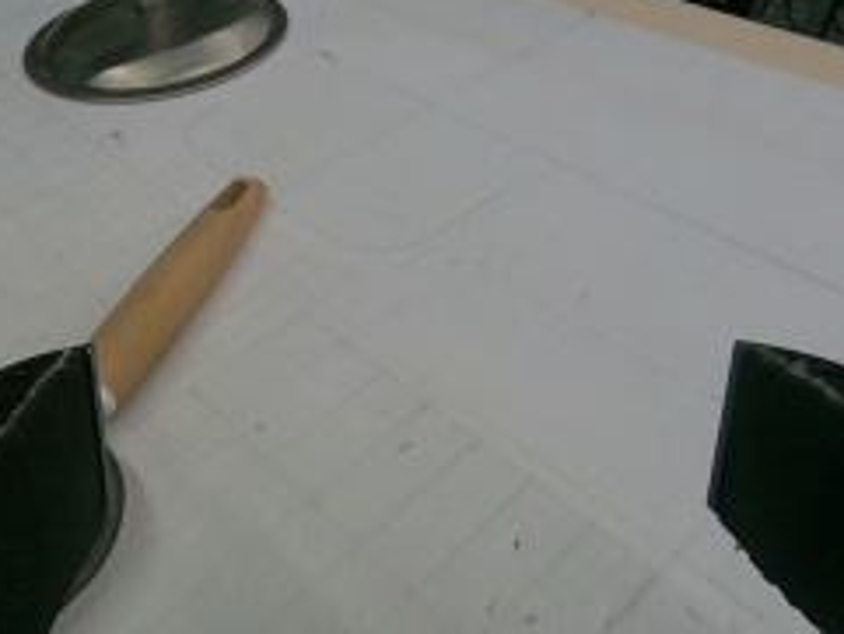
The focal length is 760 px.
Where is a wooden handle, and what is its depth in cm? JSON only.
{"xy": [145, 320], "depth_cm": 24.4}
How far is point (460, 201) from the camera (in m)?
0.300
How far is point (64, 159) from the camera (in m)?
0.346
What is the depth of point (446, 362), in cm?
24.1
